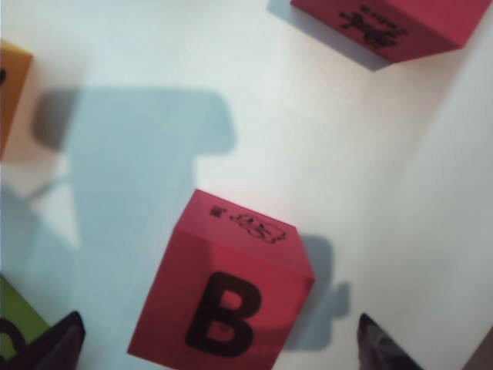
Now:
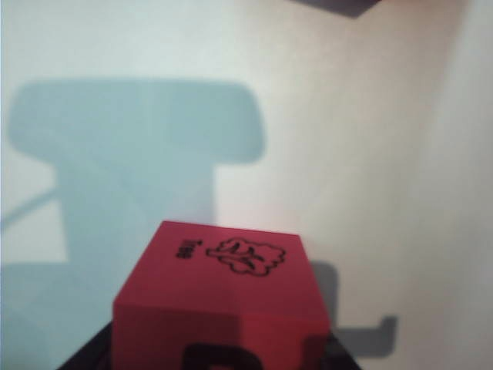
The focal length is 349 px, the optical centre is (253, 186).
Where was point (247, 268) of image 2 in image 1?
[260, 235]
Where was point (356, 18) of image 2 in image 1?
[374, 71]
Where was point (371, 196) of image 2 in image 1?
[357, 206]
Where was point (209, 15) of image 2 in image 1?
[267, 43]
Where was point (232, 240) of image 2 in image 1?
[247, 215]
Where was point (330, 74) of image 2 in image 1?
[347, 107]
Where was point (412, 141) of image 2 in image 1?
[396, 171]
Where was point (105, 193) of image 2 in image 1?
[153, 160]
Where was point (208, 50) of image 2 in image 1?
[260, 69]
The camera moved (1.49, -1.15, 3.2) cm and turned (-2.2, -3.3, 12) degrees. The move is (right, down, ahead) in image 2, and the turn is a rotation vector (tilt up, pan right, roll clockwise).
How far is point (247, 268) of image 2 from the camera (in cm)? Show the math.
Same point in image 1: (260, 235)
Lens distortion: small
Without the rotation = (260, 235) rotated by (2.2, 3.3, -12) degrees = (289, 217)
Shift in y = 217 - 268 = -51 px
Pixels from centre = 217 - 186 = 31 px
Depth = (focal length * move down - pixels from centre * move ahead) / shift = (349 * (-1.15) - 31 * 3.2) / (-51) = (-401.35 - 99.2) / (-51) = -500.55 / (-51) = 9.8 cm
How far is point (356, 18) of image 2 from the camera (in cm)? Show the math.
Same point in image 1: (374, 71)
Lens distortion: small
Without the rotation = (374, 71) rotated by (2.2, 3.3, -12) degrees = (370, 28)
Shift in x = 370 - 356 = 14 px
Pixels from centre = 370 - 253 = 117 px
Depth = (focal length * move right - pixels from centre * move ahead) / shift = (349 * 1.49 - 117 * 3.2) / 14 = (520.01 - 374.4) / 14 = 145.61 / 14 = 10.4 cm
